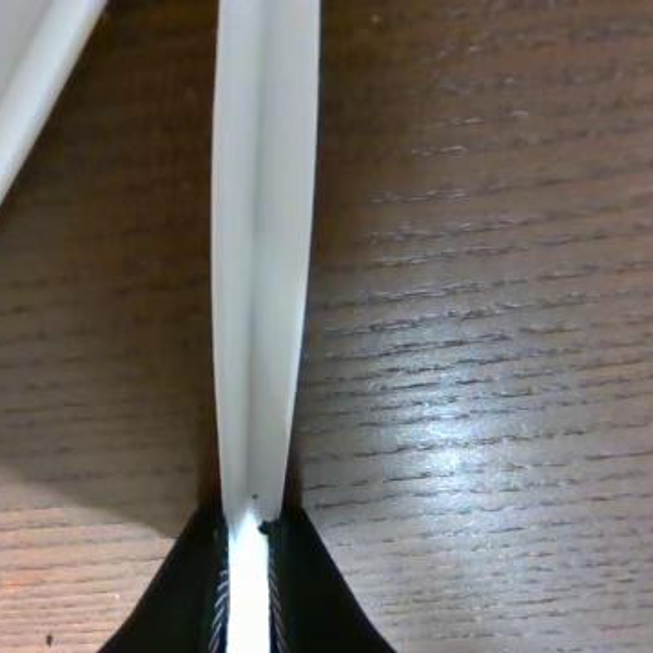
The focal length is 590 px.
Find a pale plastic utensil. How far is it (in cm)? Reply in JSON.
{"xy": [267, 100], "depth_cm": 6.5}
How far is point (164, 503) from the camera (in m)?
0.093
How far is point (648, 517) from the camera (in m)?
0.095
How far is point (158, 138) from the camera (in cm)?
6.8
